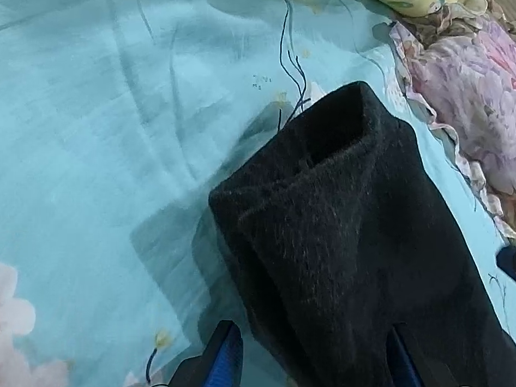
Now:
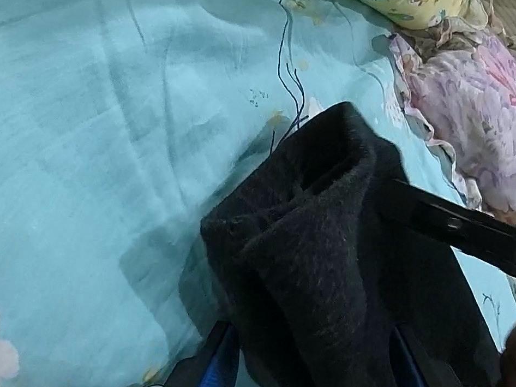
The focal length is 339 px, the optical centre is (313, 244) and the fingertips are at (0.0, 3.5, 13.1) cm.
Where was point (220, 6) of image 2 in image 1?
out of view
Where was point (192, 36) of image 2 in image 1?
[197, 28]
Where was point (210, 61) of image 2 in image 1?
[214, 51]
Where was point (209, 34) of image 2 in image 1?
[213, 25]
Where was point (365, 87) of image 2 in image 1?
[366, 73]
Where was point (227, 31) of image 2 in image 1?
[230, 22]
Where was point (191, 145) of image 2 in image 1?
[198, 126]
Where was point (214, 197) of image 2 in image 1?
[221, 172]
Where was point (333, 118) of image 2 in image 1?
[343, 97]
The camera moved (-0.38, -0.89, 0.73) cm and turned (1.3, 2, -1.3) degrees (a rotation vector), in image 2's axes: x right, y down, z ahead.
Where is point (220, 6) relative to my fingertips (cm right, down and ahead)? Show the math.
Match in image 1: out of view, so can't triangulate
Depth ≈ 13.6 cm
Right of the camera ≈ -4.7 cm
Down from the camera ≈ -12.1 cm
From the fingertips = (right, down, depth) - fingertips = (-4.7, -12.1, 13.6) - (0.0, 3.5, 13.1) = (-4.7, -15.6, 0.5) cm
Between the fingers? no
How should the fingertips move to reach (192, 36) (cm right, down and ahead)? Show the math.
Match in image 1: (197, 28)
Lens distortion: too large to triangulate
Depth ≈ 11.8 cm
Right of the camera ≈ -5.2 cm
Down from the camera ≈ -8.9 cm
From the fingertips = (right, down, depth) - fingertips = (-5.2, -8.9, 11.8) - (0.0, 3.5, 13.1) = (-5.2, -12.4, -1.3) cm
Between the fingers? no
